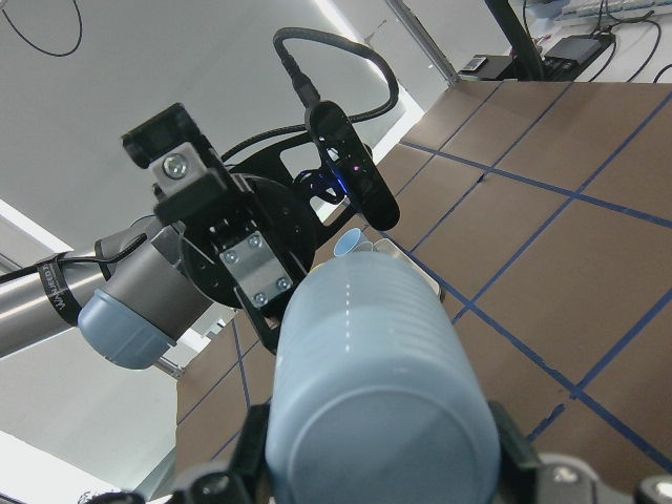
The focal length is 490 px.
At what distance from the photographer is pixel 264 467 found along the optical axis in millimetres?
126

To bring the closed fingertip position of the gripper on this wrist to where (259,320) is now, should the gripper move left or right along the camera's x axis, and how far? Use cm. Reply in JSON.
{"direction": "left", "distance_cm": 5.7}

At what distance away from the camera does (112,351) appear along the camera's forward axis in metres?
0.394

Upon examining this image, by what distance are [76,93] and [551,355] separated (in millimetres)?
1800

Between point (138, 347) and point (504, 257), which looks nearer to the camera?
point (138, 347)

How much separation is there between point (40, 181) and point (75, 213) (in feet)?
0.539

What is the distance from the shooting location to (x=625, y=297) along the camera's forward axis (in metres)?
0.597

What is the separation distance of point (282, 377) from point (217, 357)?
51.19 inches

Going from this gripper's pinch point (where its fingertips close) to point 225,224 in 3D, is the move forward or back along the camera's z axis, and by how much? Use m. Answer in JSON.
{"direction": "forward", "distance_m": 0.101}

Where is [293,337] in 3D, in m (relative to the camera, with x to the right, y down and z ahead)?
(-0.014, 0.027, 0.154)

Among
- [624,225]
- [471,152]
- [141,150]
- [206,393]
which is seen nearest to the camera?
[141,150]

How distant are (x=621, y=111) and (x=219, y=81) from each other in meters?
1.507

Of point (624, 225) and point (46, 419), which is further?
point (46, 419)

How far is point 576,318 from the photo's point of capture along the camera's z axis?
62.6cm

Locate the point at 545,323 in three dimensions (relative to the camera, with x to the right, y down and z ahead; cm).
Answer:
(27.9, 9.7, 65.7)

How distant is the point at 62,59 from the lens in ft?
5.570

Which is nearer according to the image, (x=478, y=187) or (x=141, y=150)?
(x=141, y=150)

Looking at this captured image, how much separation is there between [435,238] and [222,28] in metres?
1.360

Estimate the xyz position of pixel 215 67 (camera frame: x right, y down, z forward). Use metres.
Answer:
(-0.473, -0.713, 1.888)

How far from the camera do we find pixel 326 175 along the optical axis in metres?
0.321

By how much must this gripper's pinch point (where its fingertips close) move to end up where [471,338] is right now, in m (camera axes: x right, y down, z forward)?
(0.189, 0.073, 0.574)

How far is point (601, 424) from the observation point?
0.523m

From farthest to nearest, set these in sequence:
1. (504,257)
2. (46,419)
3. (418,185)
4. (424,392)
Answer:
(46,419) > (418,185) > (504,257) > (424,392)

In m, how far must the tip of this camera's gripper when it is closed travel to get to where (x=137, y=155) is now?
0.147

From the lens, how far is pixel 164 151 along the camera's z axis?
210 millimetres

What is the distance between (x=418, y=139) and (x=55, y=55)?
1.309 meters

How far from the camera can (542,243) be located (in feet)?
2.476
